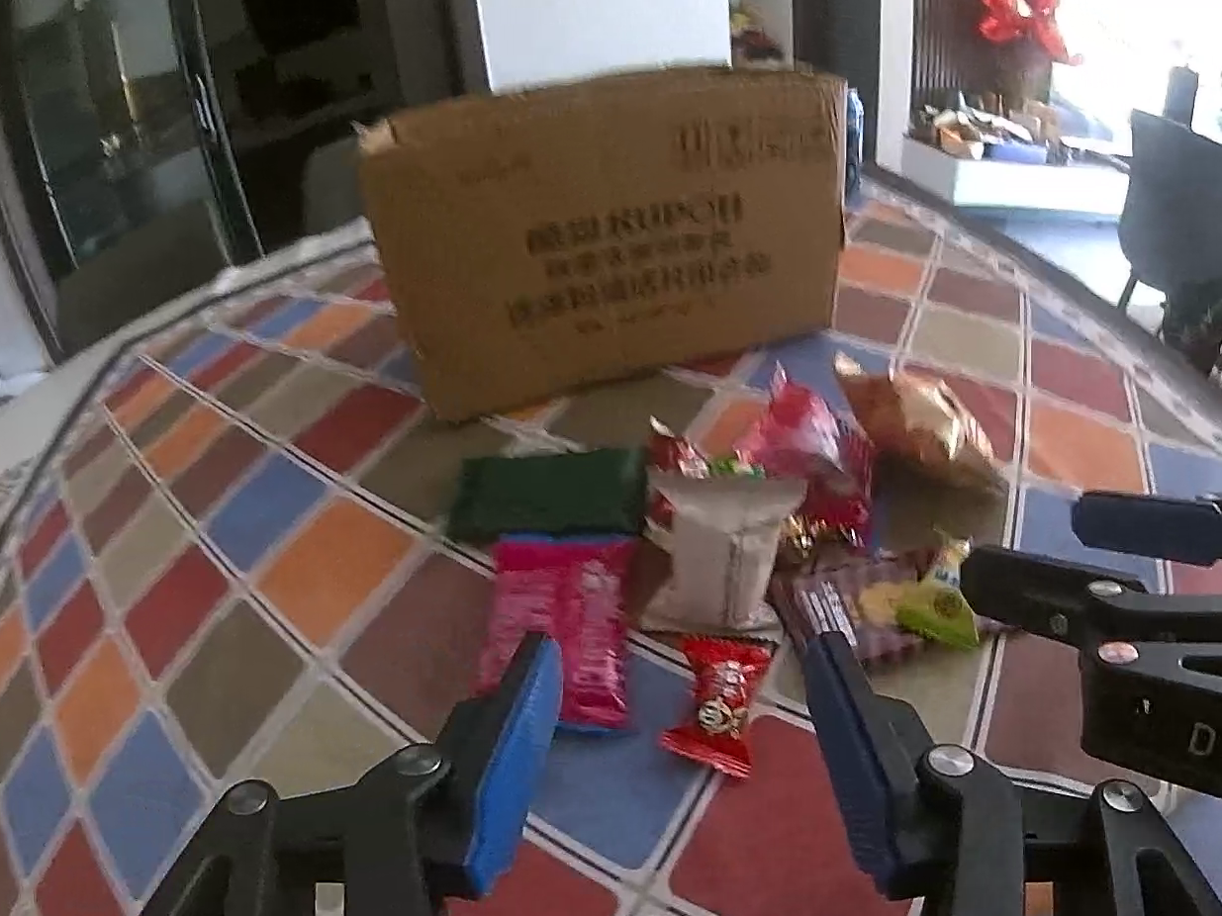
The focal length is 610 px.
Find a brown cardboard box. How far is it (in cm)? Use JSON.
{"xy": [610, 227], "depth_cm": 25.5}
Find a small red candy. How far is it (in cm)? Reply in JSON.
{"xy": [730, 668], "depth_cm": 18.4}
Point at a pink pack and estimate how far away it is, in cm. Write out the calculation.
Pixel: (560, 588)
Endpoints: (489, 629), (625, 634)
Size in pixels = √((625 − 489)² + (634 − 629)²) = 136 px
True size ≈ 4.7 cm
Depth = focal length × true size / size in pixels = 610 × 4.7 / 136 = 21.1 cm
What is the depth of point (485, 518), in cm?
24.4
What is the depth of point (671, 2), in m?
1.111
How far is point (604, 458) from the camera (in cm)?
26.8
